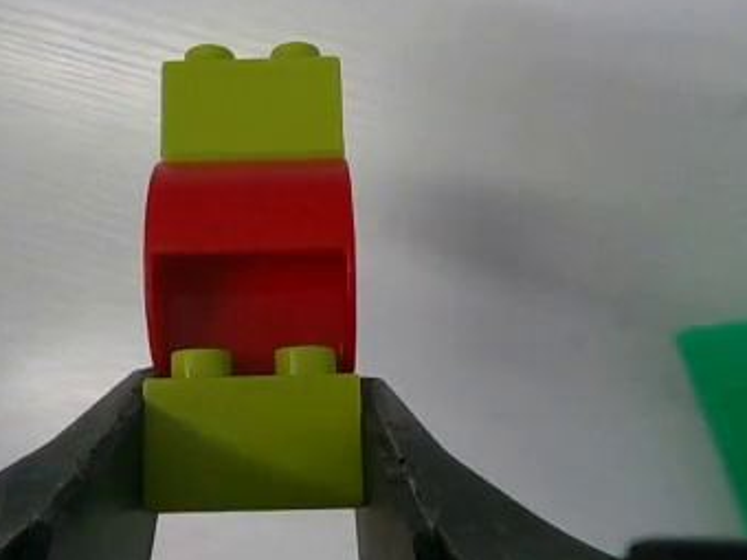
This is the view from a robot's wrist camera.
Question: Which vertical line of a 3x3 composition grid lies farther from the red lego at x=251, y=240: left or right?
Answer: Right.

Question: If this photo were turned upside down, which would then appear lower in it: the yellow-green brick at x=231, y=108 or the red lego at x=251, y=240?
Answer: The yellow-green brick.

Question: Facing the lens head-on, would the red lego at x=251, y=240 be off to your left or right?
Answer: Right.

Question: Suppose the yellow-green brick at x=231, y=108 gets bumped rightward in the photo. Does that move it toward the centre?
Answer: Yes.

